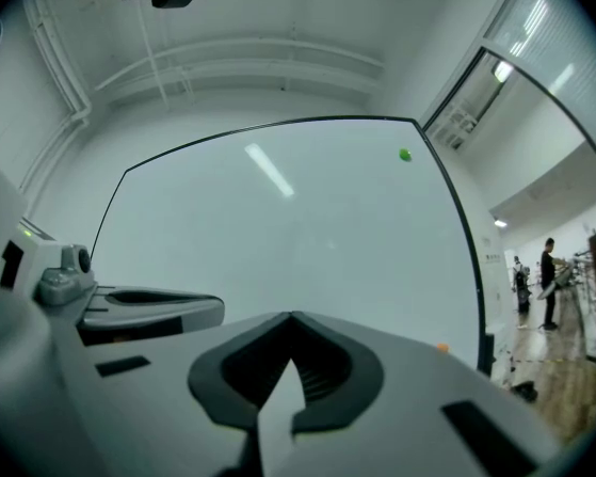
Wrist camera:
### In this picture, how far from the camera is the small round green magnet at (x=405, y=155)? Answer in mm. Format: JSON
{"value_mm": 301}

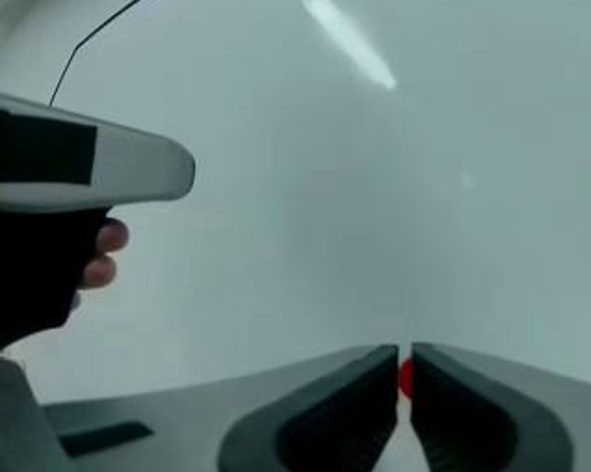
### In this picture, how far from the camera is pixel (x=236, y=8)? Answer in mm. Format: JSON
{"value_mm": 288}

